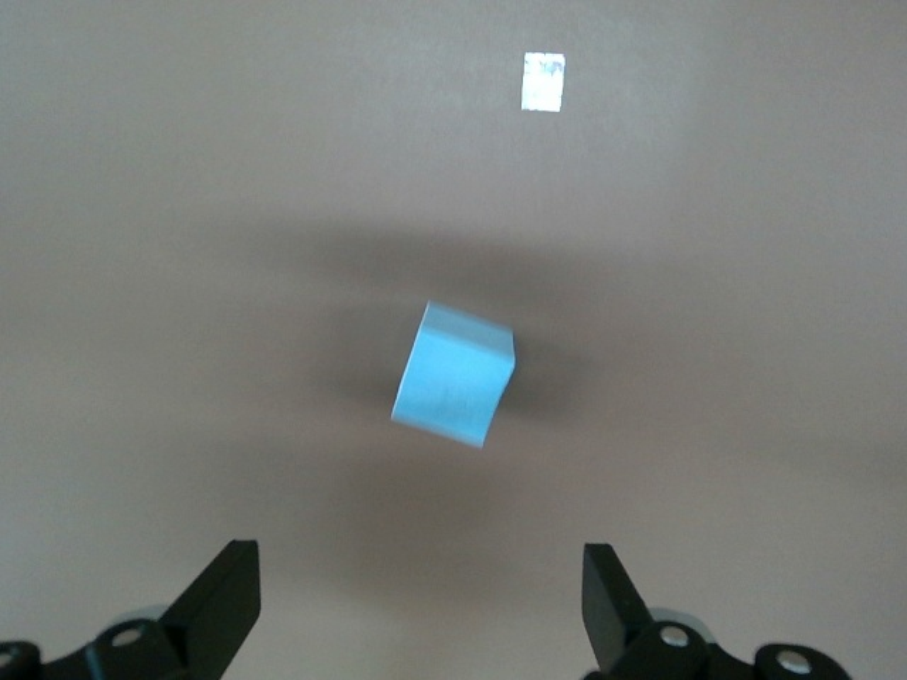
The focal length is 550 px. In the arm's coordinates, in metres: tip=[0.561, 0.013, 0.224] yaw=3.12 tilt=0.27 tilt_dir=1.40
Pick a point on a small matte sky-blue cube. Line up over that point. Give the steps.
Small matte sky-blue cube: at (461, 361)
Going straight down, the gripper lands at: (452, 347)
Offset right in the image ~ 0.005 m
Offset up in the image ~ -0.009 m
Image right, in the arm's axes = (cos(yaw), sin(yaw)) = (cos(3.12), sin(3.12)) = (-1.000, 0.022)
Image up, in the arm's axes = (-sin(yaw), cos(yaw)) = (-0.022, -1.000)
Move = offset right * image right + offset up * image up = 0.005 * (-1.000, 0.022) + (-0.009) * (-0.022, -1.000) = (-0.005, 0.009) m
New position = tip + move = (0.561, 0.013) + (-0.005, 0.009) = (0.556, 0.022) m
Distance to move = sqrt((-0.005)**2 + 0.009**2) = 0.010 m
Lined up already (within 0.02 m)? 0.010 < 0.02, so yes
